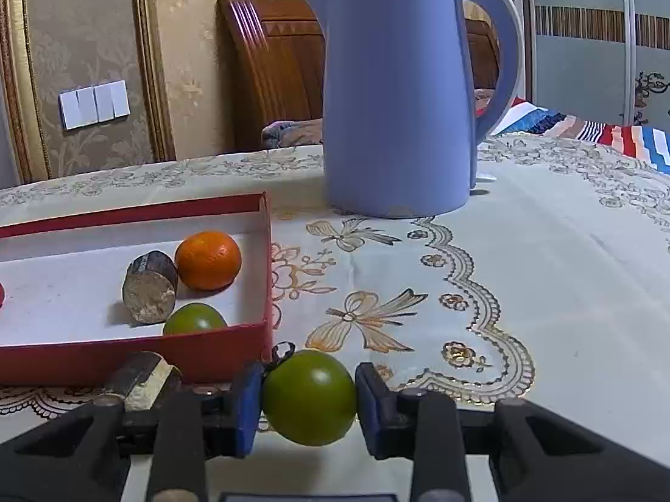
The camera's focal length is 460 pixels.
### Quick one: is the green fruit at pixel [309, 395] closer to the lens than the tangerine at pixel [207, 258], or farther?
closer

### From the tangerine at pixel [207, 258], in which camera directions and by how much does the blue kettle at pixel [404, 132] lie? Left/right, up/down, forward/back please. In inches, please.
right: 5.9 in, up: 4.4 in, forward: 3.5 in

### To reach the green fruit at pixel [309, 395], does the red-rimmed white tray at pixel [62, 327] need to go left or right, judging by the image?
right

